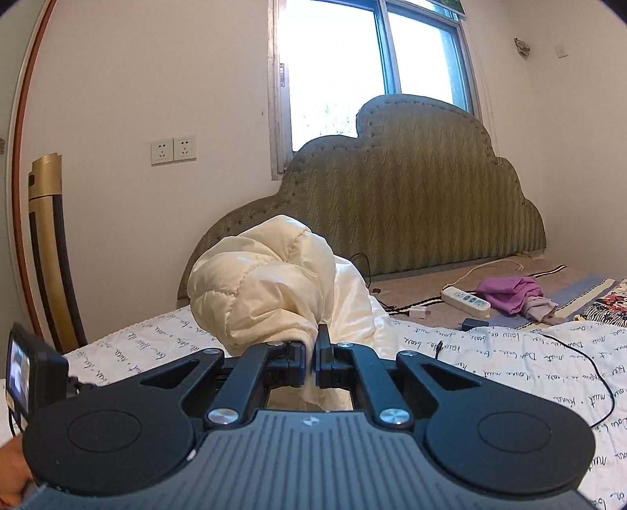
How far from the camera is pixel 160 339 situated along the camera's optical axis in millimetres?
564

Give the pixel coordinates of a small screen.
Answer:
(23,371)

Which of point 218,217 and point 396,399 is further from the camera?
point 218,217

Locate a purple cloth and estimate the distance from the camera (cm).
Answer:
[509, 292], 74.2 cm

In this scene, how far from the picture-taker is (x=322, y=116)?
110.4cm

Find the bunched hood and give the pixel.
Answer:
[267, 290]

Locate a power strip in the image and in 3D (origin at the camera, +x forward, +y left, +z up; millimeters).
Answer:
(466,300), at (776, -470, -113)

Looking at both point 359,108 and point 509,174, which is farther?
point 509,174

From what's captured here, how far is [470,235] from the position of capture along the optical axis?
50.68 inches

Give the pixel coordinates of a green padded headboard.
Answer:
(423,203)

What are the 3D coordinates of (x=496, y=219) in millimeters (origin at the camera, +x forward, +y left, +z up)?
(1333, -1013, 229)

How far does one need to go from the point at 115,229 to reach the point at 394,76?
134.1 centimetres

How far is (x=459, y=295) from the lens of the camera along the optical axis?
2.669 feet

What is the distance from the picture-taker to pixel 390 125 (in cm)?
108.3

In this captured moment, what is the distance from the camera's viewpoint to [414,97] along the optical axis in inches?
43.23

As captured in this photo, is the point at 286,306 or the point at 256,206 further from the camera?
the point at 256,206

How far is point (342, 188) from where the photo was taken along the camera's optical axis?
1.068 meters

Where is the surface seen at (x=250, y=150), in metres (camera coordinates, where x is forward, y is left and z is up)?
(1.005, 0.214, 0.411)

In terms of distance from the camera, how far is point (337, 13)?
1.036 meters

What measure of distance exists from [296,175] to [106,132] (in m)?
0.769

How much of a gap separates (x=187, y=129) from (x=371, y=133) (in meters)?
0.705

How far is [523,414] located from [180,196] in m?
1.082
